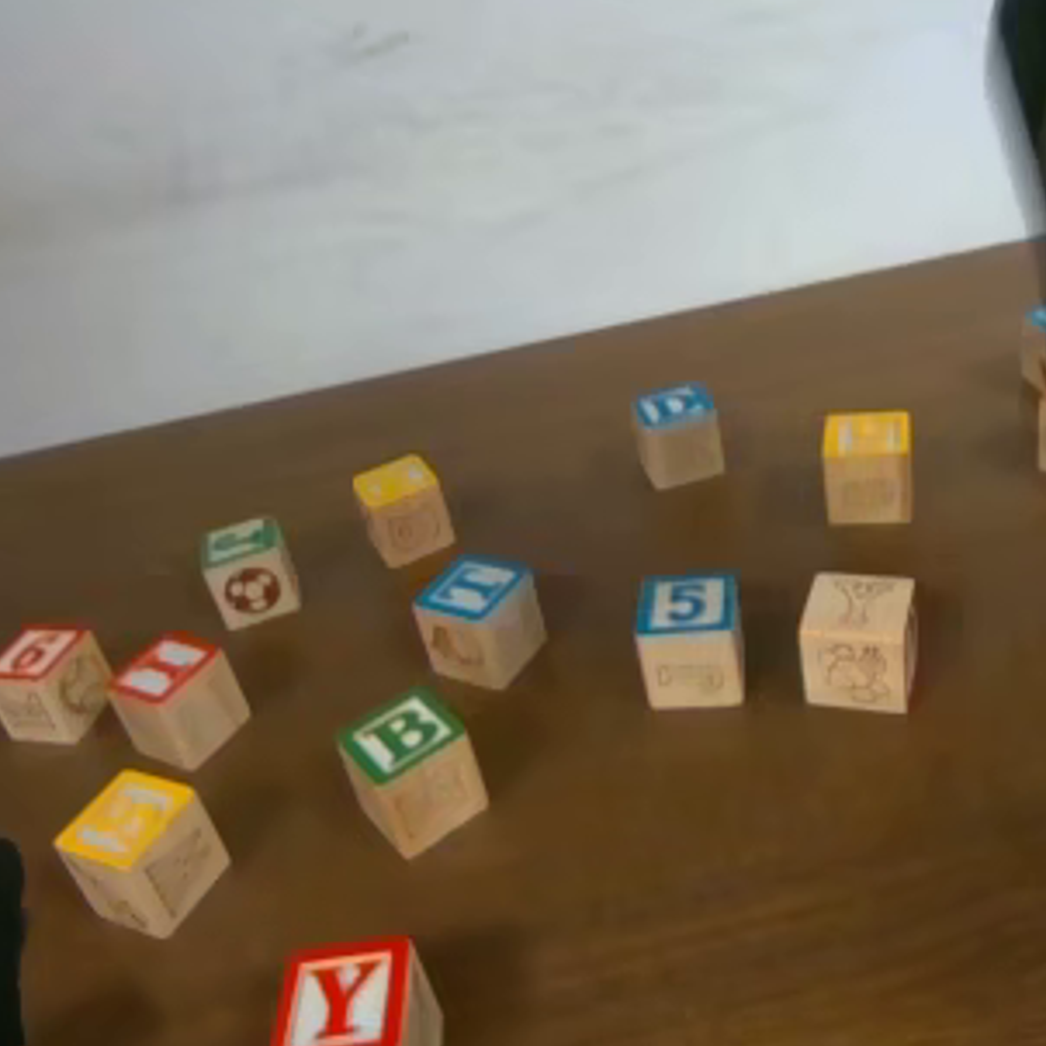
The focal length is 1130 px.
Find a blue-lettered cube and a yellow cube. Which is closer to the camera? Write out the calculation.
Blue-lettered cube: at (687, 604), depth ≈ 35.1 cm
Yellow cube: at (140, 843), depth ≈ 30.7 cm
Comparison: 30.7 < 35.1
Answer: yellow cube
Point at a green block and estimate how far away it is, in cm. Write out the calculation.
Pixel: (410, 725)
Opposite edges: (357, 763), (444, 707)
Size in pixels = √((444 − 357)² + (763 − 707)²) = 103 px
Physical size ≈ 2.9 cm
Distance = focal length × physical size ÷ size in pixels = 1130 × 2.9 ÷ 103 = 31.8 cm
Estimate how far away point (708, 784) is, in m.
0.327
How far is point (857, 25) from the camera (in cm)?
55.6
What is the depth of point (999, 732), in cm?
32.1
